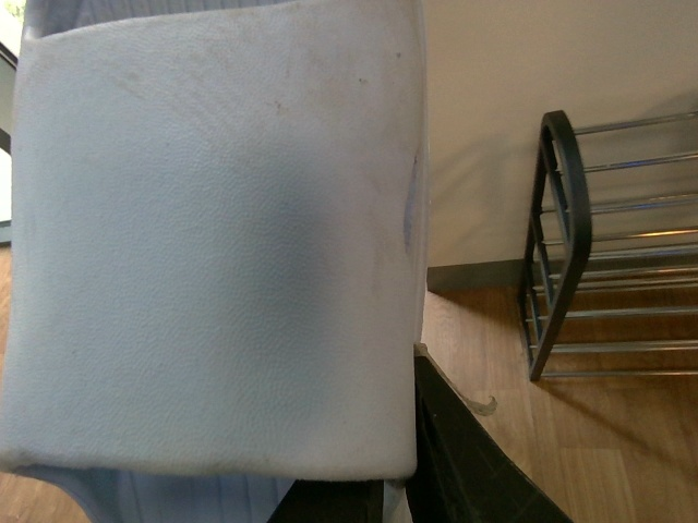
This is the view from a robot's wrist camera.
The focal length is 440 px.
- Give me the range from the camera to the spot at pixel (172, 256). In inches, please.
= 2.4
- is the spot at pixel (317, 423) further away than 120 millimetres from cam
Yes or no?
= No.
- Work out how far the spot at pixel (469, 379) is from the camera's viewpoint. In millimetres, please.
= 736
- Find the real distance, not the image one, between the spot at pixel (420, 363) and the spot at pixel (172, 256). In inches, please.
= 1.8
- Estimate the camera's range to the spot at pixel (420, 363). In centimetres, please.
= 8.0
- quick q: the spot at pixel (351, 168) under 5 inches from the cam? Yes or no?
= Yes.
